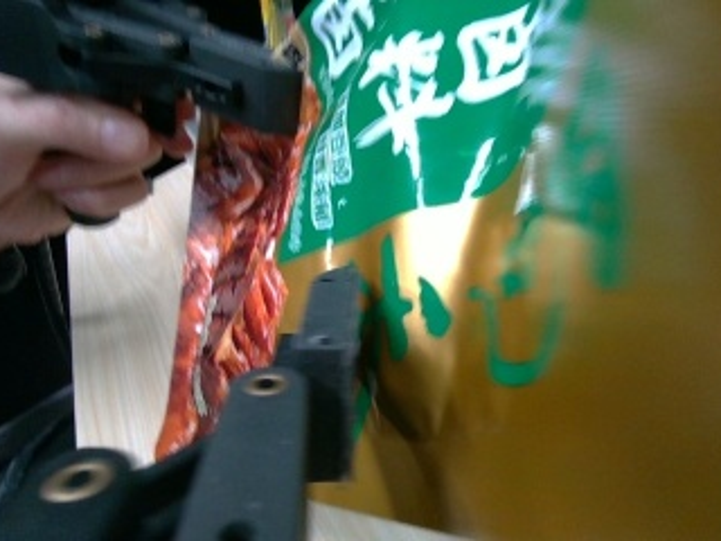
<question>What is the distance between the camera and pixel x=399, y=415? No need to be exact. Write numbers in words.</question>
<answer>Ninety-one millimetres.</answer>
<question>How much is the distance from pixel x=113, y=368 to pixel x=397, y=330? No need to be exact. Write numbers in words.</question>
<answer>Two hundred fifty-nine millimetres.</answer>
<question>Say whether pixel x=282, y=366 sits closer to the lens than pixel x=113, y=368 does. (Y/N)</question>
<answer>Y.</answer>
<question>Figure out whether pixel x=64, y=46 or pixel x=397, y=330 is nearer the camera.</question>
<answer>Pixel x=397, y=330.</answer>
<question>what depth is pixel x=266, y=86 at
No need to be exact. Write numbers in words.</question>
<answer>One hundred fifty-five millimetres.</answer>
